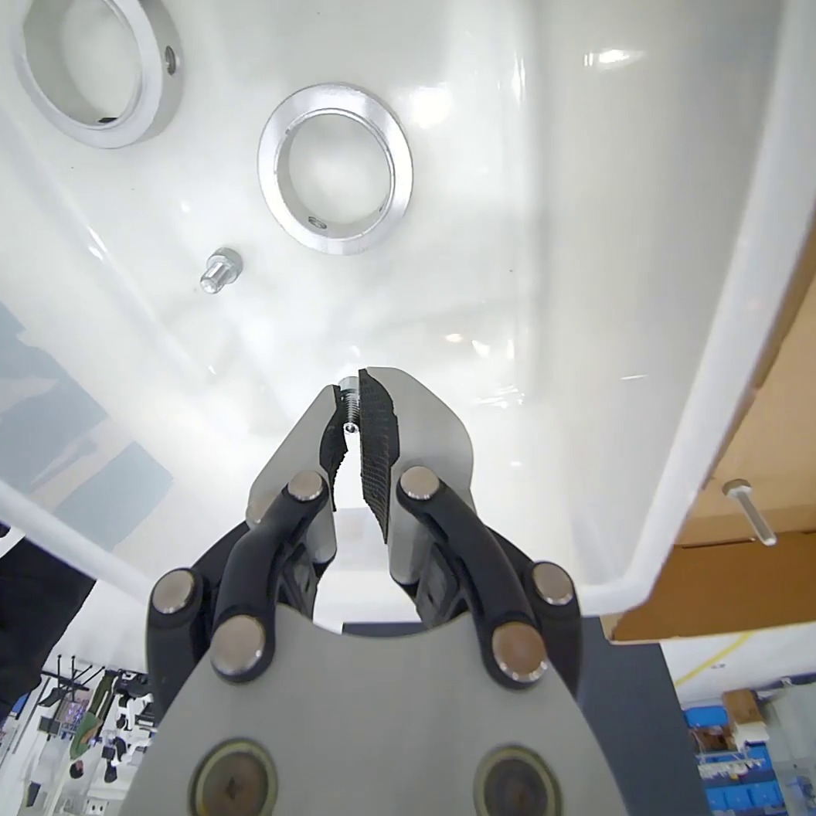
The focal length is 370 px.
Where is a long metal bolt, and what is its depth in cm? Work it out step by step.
Pixel: (749, 513)
Opposite edges: (730, 480), (776, 543)
Size in pixels = √((776 - 730)² + (543 - 480)²) = 78 px
Physical size ≈ 4.2 cm
Distance = focal length × physical size / size in pixels = 370 × 4.2 / 78 = 19.9 cm
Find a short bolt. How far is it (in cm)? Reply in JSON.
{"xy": [222, 271], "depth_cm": 14.4}
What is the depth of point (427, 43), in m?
0.10
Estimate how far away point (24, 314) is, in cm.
17.5
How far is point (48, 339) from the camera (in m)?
0.18
